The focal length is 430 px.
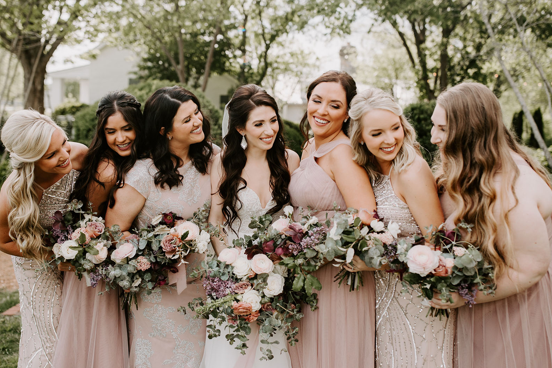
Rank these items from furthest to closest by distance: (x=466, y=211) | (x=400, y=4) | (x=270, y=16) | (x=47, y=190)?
1. (x=270, y=16)
2. (x=400, y=4)
3. (x=47, y=190)
4. (x=466, y=211)

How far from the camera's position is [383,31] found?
57.3 feet

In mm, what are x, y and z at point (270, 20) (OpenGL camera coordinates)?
(-276, 7706, -20009)

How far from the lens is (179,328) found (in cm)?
387

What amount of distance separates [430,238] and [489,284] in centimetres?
46

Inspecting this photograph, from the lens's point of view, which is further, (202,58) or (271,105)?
(202,58)

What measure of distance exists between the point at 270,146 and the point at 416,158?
133 cm

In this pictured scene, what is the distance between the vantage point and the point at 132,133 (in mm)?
3997

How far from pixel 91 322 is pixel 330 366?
2105 millimetres

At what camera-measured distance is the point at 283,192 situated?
3.99m

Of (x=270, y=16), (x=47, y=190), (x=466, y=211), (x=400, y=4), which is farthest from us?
(x=270, y=16)

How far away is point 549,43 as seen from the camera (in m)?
10.8

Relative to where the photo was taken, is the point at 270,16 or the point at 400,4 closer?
the point at 400,4

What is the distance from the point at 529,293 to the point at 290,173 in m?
2.21

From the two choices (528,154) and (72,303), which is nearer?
(528,154)

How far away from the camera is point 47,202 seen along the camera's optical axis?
12.3ft

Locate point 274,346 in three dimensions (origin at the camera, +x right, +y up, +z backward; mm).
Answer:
(-10, -1333, -3521)

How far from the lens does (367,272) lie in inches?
134

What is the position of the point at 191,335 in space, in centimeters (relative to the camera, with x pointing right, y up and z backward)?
(-76, -137, -390)

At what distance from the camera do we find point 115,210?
12.4 feet

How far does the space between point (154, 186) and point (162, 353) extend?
58.4 inches

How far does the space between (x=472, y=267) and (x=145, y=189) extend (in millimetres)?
2703

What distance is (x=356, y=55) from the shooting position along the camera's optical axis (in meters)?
23.0
